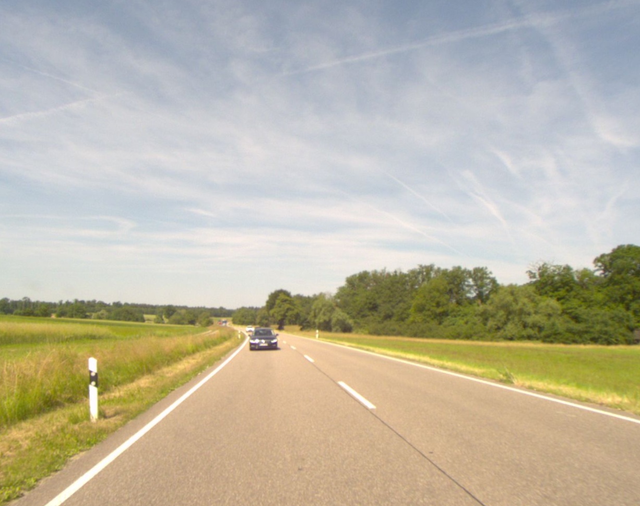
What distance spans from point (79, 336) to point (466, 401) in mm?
29842

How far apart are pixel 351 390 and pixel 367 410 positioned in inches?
108

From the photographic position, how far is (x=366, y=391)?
1135cm

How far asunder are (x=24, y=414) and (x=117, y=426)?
1.82 metres

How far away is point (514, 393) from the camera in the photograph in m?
11.3

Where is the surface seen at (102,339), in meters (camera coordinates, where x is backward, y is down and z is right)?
(-32.83, 6.28, -15.93)

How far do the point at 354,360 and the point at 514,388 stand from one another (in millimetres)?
10036

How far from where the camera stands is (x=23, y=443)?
6199mm

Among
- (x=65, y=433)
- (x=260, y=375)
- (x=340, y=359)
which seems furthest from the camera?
(x=340, y=359)

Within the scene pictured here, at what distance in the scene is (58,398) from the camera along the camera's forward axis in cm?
881

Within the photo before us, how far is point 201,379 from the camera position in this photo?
14488 mm

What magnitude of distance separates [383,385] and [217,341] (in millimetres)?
29149

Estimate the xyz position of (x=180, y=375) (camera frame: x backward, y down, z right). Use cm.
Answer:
(-1565, 420, -486)

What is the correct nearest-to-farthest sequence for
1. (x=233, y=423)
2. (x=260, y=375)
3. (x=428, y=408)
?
(x=233, y=423)
(x=428, y=408)
(x=260, y=375)

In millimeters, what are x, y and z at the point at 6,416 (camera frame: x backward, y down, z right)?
(-7107, 2683, -5223)

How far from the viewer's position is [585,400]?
10.3 meters

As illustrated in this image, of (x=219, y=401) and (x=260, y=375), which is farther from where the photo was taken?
(x=260, y=375)

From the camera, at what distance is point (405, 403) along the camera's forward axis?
31.8ft

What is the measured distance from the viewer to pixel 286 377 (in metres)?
14.6

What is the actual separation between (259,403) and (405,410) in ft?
9.89

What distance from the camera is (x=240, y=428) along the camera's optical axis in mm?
7372

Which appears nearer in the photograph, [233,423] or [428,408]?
[233,423]

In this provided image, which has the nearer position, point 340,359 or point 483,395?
point 483,395
